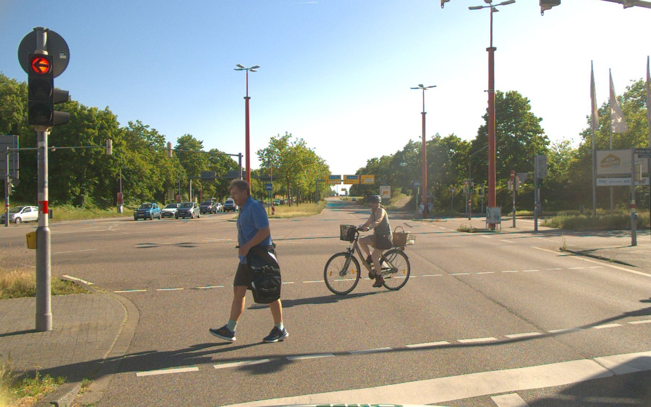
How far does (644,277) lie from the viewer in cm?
1185

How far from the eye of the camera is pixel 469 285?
10645 millimetres

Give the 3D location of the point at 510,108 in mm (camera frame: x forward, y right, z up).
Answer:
(66937, 22010, 10711)

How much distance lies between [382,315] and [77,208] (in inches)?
2620

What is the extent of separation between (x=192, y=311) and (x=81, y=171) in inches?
2497

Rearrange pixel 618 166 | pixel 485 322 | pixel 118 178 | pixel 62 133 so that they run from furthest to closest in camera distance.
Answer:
1. pixel 118 178
2. pixel 62 133
3. pixel 618 166
4. pixel 485 322

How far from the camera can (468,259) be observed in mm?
15061

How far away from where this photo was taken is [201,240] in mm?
21625

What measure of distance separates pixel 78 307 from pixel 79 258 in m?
7.43

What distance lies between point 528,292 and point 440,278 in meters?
2.06

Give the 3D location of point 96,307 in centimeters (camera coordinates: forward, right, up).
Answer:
(836, -359, -156)

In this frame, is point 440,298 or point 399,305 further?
point 440,298

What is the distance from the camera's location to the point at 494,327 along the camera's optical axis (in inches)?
276

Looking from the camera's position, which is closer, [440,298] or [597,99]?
[440,298]

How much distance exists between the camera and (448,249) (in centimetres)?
1835

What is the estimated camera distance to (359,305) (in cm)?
841

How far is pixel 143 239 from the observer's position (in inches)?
874

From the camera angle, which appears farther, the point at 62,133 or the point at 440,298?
the point at 62,133

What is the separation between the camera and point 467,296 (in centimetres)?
934

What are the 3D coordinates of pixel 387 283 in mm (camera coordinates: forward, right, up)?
(9726, 1001, -1403)

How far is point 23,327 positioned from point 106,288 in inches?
128

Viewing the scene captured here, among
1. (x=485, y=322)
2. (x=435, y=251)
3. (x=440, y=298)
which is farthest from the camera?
(x=435, y=251)

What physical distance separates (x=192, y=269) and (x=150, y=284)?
212 cm
